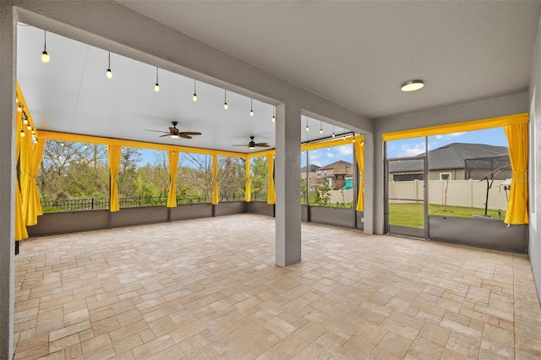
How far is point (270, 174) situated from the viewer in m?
9.55

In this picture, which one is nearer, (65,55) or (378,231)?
(65,55)

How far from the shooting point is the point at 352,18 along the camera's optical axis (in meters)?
2.26

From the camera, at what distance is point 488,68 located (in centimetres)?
327

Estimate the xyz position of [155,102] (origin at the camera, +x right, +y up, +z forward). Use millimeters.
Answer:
(-2189, 1467, 4367)

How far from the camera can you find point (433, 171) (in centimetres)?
526

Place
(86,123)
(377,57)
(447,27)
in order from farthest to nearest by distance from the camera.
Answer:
(86,123) → (377,57) → (447,27)

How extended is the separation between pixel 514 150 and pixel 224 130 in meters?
6.26

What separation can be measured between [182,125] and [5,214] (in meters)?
4.79

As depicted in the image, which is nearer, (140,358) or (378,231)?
(140,358)

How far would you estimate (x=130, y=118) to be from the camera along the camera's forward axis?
5.34m

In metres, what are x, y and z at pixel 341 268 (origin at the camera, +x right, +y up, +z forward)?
(1.11, -1.37, 3.57)

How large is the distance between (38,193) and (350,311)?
26.6ft

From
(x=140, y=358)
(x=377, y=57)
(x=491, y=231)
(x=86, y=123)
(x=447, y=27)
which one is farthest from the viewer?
(x=86, y=123)

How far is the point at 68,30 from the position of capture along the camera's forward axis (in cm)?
192

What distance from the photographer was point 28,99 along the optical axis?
162 inches

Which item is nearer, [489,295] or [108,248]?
[489,295]

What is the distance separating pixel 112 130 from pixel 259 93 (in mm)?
5199

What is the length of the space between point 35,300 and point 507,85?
7.33 meters

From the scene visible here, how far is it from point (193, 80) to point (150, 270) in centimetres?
299

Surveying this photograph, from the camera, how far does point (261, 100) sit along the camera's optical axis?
3.57 metres

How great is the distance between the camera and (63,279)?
3221 mm

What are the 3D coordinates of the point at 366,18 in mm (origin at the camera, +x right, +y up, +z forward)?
(939, 1585, 2254)
